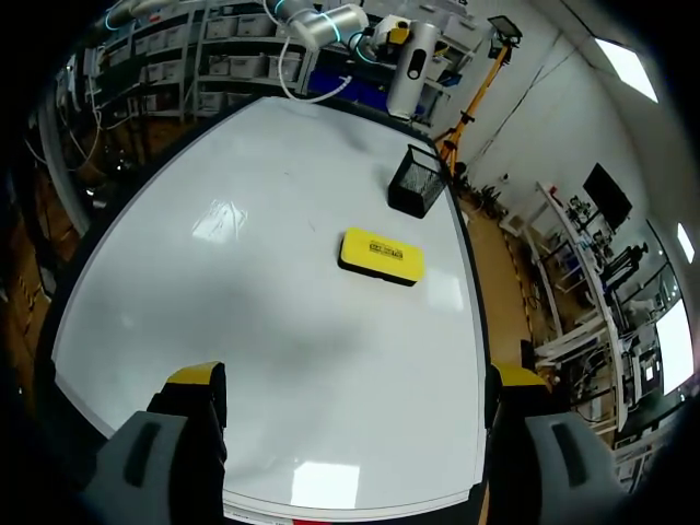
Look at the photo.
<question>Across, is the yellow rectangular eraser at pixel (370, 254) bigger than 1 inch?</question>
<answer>Yes</answer>
